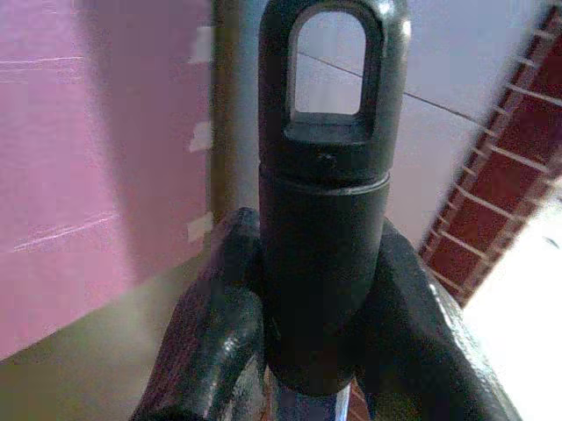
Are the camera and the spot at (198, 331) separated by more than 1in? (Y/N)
Y.

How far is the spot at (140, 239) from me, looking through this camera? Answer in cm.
About 39.9cm.

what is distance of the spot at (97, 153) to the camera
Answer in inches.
About 12.4in.

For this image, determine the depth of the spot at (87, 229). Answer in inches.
About 13.6in.

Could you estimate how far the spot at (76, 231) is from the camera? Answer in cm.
About 33.8cm.

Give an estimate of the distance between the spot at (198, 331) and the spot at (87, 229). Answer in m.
About 0.338m.

